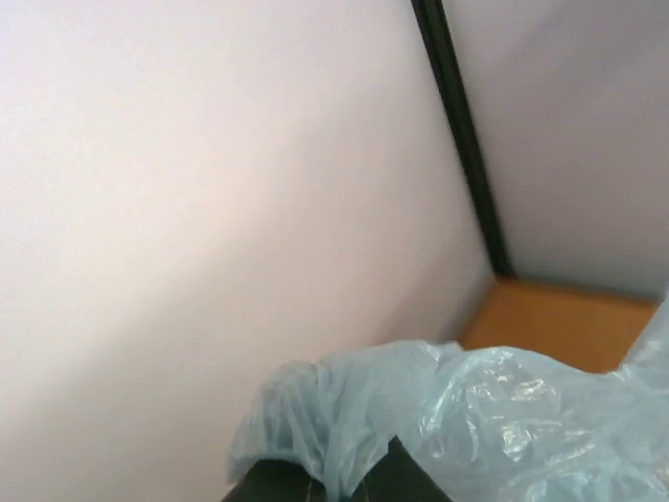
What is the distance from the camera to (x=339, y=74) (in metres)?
0.489

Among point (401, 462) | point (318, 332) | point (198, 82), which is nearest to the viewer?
point (401, 462)

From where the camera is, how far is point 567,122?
575 mm

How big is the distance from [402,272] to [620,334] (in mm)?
323

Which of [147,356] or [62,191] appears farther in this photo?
[147,356]

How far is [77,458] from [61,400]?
0.055 metres

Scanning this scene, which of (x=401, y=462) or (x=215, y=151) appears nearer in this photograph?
(x=401, y=462)

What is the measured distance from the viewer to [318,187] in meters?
0.485

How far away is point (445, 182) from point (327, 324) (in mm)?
317

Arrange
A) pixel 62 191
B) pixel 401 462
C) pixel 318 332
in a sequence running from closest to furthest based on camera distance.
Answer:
pixel 401 462
pixel 62 191
pixel 318 332

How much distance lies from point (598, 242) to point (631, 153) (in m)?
0.162

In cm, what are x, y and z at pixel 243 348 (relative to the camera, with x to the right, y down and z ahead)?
(-9.4, 10.3, 43.7)

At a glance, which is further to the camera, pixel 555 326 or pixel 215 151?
pixel 555 326

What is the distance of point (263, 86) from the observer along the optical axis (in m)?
0.419

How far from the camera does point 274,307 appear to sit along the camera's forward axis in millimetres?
459

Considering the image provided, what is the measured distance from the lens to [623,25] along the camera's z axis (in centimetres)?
47.2

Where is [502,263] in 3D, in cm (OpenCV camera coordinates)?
(33.2, 2.1, 79.0)

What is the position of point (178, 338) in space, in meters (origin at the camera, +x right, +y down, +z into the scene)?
(-0.145, 0.082, 0.388)

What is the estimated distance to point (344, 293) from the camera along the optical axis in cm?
53.1

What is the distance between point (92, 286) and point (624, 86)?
24.99 inches

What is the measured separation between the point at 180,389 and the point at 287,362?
0.128m

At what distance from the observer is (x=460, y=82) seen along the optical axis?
63.3 cm

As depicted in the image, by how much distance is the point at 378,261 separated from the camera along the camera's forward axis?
22.52 inches
